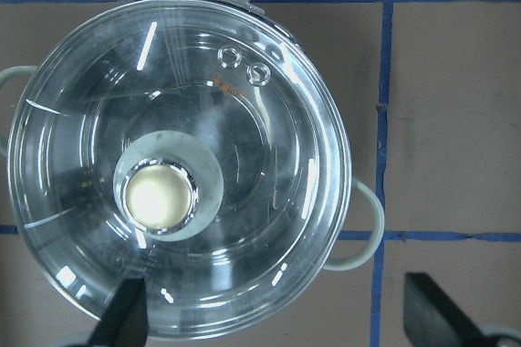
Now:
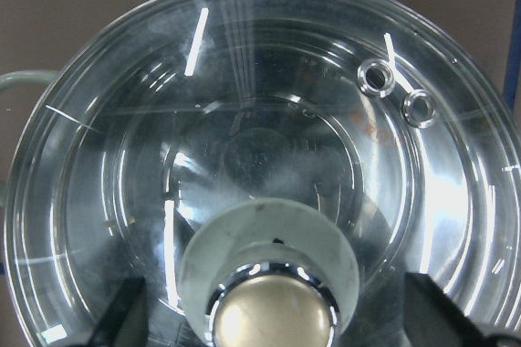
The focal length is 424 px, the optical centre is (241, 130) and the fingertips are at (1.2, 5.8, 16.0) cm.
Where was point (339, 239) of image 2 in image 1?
[209, 154]
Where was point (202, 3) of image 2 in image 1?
[129, 19]
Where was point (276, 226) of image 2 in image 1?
[168, 144]
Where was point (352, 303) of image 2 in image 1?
[220, 195]
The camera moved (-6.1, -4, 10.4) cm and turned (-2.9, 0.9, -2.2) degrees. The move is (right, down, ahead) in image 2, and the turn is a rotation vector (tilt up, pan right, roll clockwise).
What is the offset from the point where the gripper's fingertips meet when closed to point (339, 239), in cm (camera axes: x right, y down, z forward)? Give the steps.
Same point in image 1: (209, 154)
Lens distortion: small
With the camera's turn undone = (209, 154) rotated by (2.9, -0.9, 2.2) degrees = (202, 131)
Shift in x = 202 - 339 = -137 px
Pixels from centre = 202 - 241 = -39 px
Depth = (focal length * move right - pixels from centre * move ahead) / shift = (424 * (-6.1) - (-39) * 10.4) / (-137) = (-2586.4 - (-405.6)) / (-137) = -2180.8 / (-137) = 15.9 cm
Right of the camera = (x - centre x) * depth / focal length = (339 - 241) * 15.9 / 424 = 3.7 cm
Down from the camera = (y - centre y) * depth / focal length = (239 - 130) * 15.9 / 424 = 4.1 cm
From the fingertips = (right, down, depth) - fingertips = (3.7, 4.1, 15.9) - (1.2, 5.8, 16.0) = (2.5, -1.7, -0.1) cm
Would closing now pinch that exact spot? maybe
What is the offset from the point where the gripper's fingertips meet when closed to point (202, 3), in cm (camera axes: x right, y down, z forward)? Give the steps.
Same point in image 1: (129, 19)
Lens distortion: small
With the camera's turn undone = (129, 19) rotated by (2.9, -0.9, 2.2) degrees = (125, -9)
Shift in x = 125 - 202 = -77 px
Pixels from centre = 125 - 241 = -116 px
Depth = (focal length * move right - pixels from centre * move ahead) / shift = (424 * (-6.1) - (-116) * 10.4) / (-77) = (-2586.4 - (-1206.4)) / (-77) = -1380 / (-77) = 17.9 cm
Right of the camera = (x - centre x) * depth / focal length = (202 - 241) * 17.9 / 424 = -1.6 cm
Down from the camera = (y - centre y) * depth / focal length = (3 - 130) * 17.9 / 424 = -5.4 cm
From the fingertips = (right, down, depth) - fingertips = (-1.6, -5.4, 17.9) - (1.2, 5.8, 16.0) = (-2.8, -11.2, 1.9) cm
Would closing now pinch that exact spot? no
